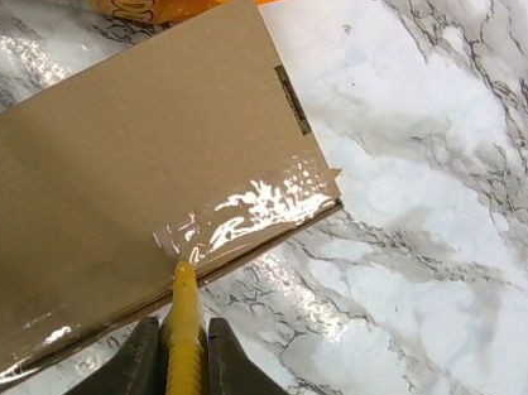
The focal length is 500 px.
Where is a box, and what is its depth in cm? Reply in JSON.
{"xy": [90, 198], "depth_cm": 19.6}
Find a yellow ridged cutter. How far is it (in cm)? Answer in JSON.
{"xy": [185, 369], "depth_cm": 11.0}
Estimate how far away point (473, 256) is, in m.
0.282
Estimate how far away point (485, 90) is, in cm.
26.8
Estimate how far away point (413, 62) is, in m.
0.261
